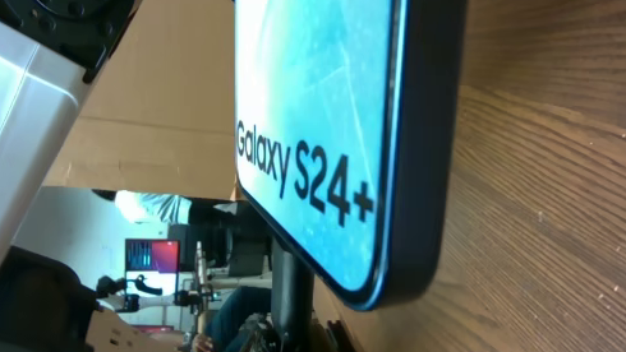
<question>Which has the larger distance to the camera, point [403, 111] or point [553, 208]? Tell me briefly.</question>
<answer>Point [553, 208] lies farther out.</answer>
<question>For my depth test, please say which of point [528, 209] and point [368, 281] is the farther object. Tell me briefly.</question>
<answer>Point [528, 209] is the farther one.</answer>
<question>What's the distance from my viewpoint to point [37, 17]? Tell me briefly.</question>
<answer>I'd say 8 inches.</answer>
